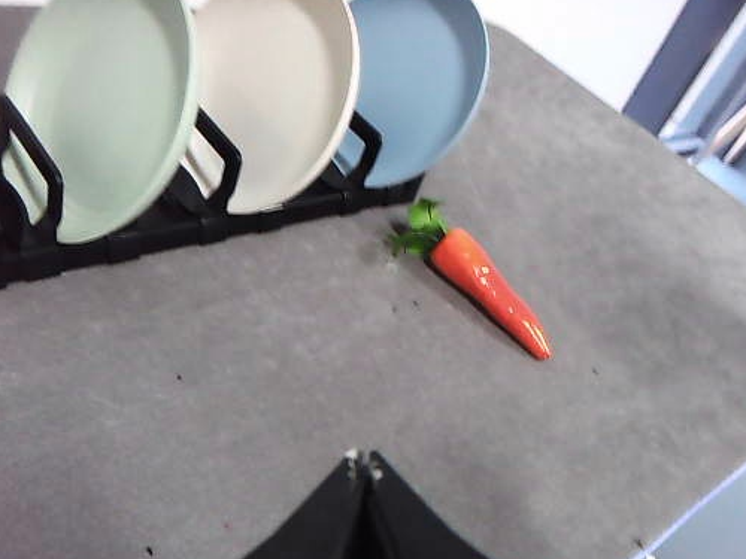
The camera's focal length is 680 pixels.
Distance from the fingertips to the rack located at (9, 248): 40 cm.
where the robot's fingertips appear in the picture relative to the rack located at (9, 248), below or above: Below.
